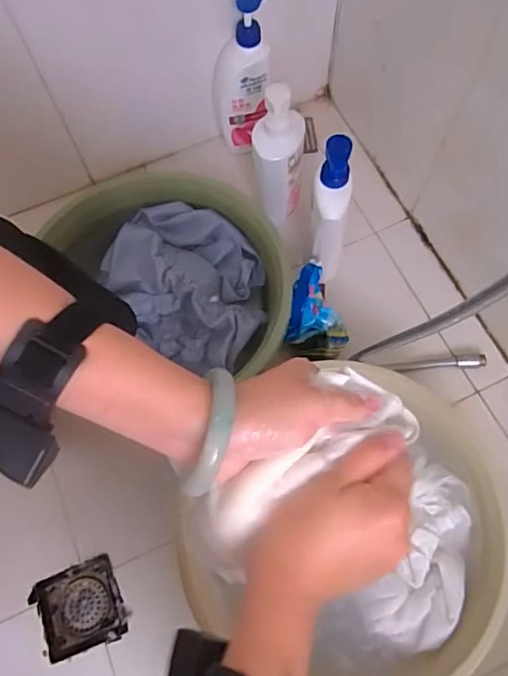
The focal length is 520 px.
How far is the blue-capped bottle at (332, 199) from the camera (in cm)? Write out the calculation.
Edge pixels: (337, 133), (325, 282)
True span ~ 20.8 cm
Span in the image = sqrt((337 - 325)**2 + (282 - 133)**2) = 149 px
Depth = focal length * true span / span in the image = 520 * 20.8 / 149 = 72.6 cm
